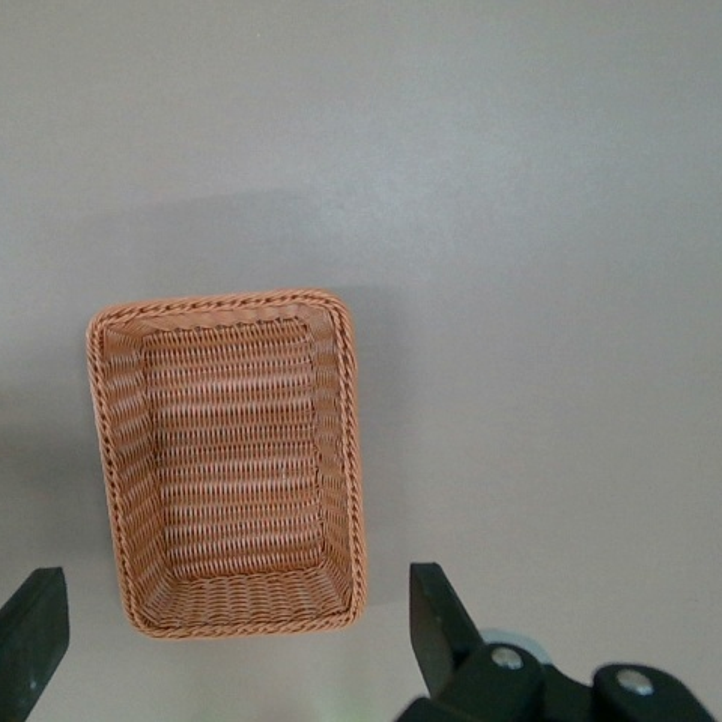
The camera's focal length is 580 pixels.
The basket has a width of 0.244m.
The image puts the basket at a depth of 0.600m.
